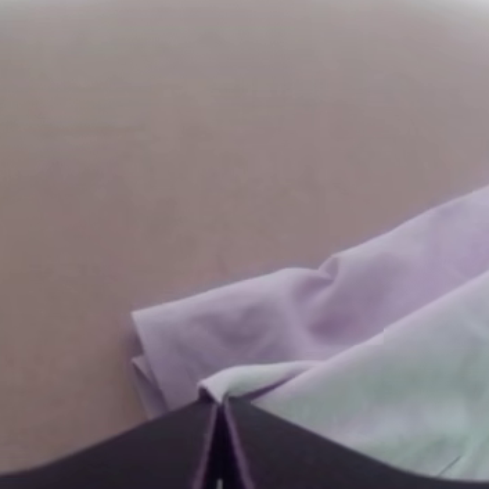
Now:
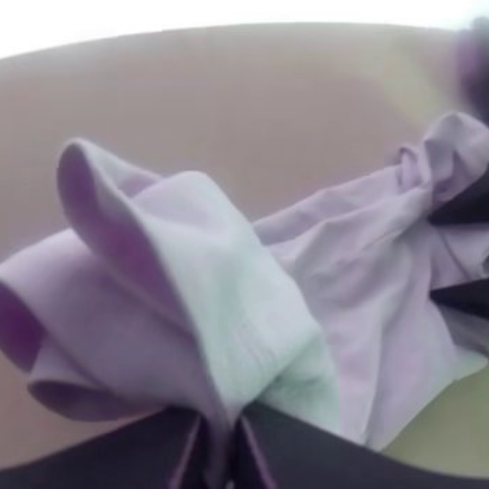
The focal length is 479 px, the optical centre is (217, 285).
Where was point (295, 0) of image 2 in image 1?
out of view
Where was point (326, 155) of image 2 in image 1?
out of view
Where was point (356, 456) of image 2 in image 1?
on the gripper
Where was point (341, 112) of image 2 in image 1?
out of view
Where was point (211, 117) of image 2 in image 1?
[461, 57]
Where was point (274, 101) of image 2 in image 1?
out of view
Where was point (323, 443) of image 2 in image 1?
on the gripper
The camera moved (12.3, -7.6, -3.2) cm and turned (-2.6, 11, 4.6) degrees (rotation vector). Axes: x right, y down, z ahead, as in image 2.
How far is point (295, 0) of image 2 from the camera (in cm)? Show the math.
Match in image 1: out of view, so can't triangulate
Depth by eye: about 47.6 cm
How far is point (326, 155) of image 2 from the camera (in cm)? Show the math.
Match in image 1: out of view, so can't triangulate
Depth by eye: about 40.1 cm
